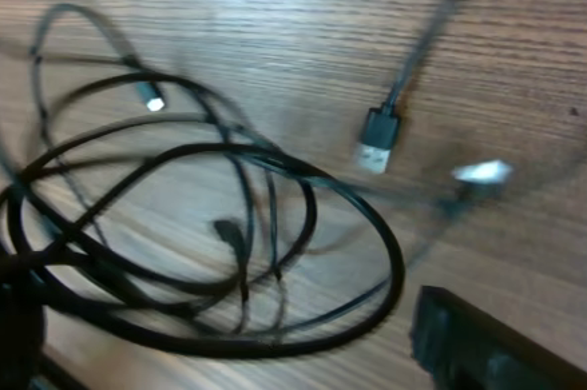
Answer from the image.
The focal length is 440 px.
(1) Is the gripper pointing at the USB plug tightly enough, meaning within 2.9 cm? Return a boolean.
Solution: False
(2) Is the gripper going to be short of the USB plug even after moving 8.3 cm in the direction it points? Return a boolean.
Solution: True
